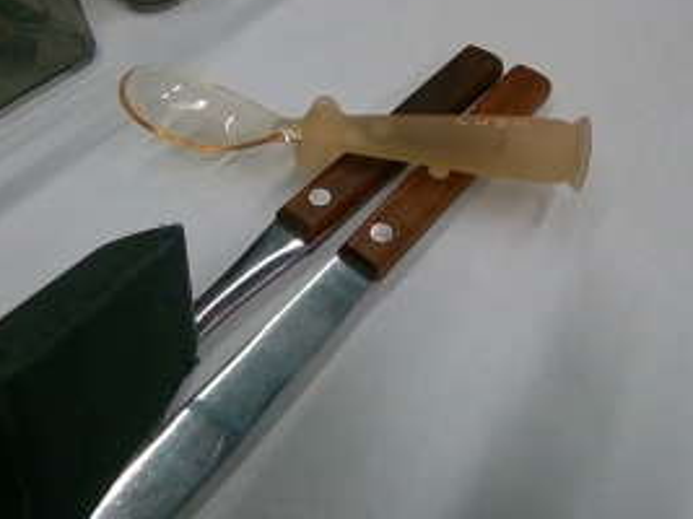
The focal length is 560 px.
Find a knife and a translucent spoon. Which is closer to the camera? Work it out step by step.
Knife: at (201, 434), depth ≈ 11.8 cm
Translucent spoon: at (512, 149), depth ≈ 14.9 cm
Compare the depths: 11.8 < 14.9
Answer: knife
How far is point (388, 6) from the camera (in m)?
0.228
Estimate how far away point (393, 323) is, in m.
0.140
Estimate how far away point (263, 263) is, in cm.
14.3
